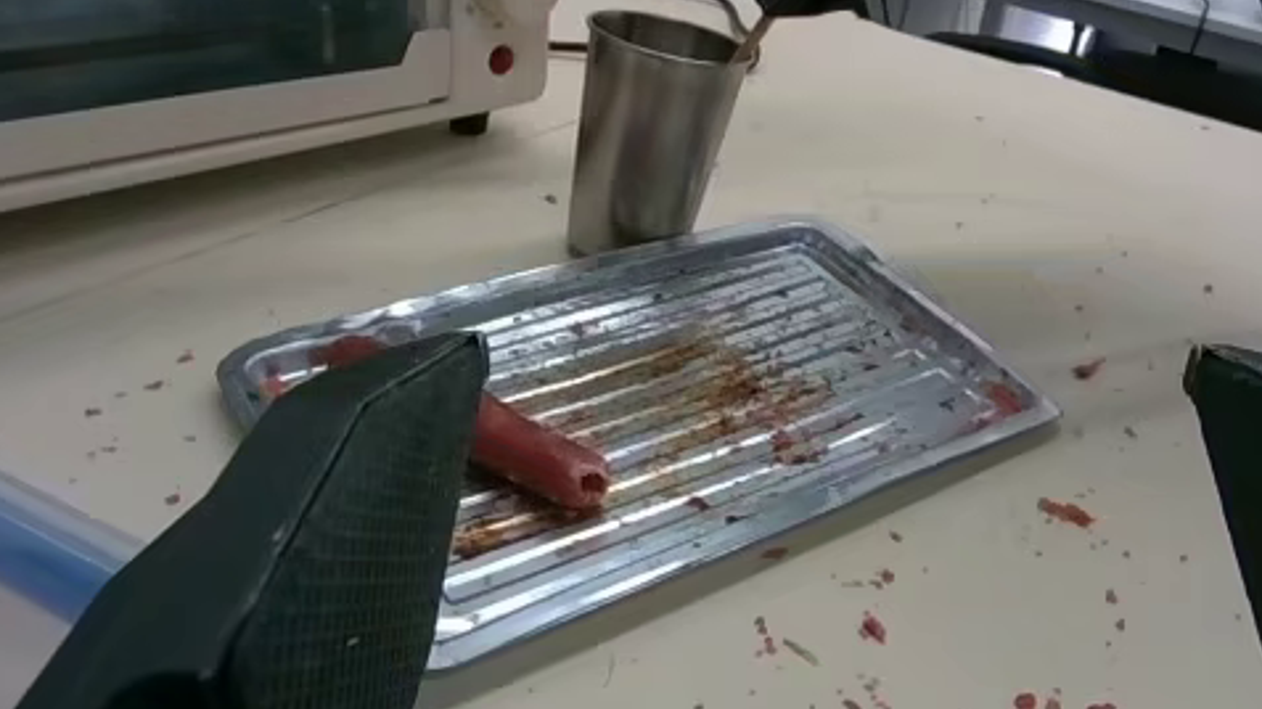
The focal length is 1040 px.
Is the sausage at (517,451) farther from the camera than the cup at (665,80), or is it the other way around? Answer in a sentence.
The cup is farther.

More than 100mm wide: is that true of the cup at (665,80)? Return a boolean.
false

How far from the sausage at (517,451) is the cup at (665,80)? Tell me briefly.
Looks like 146mm.

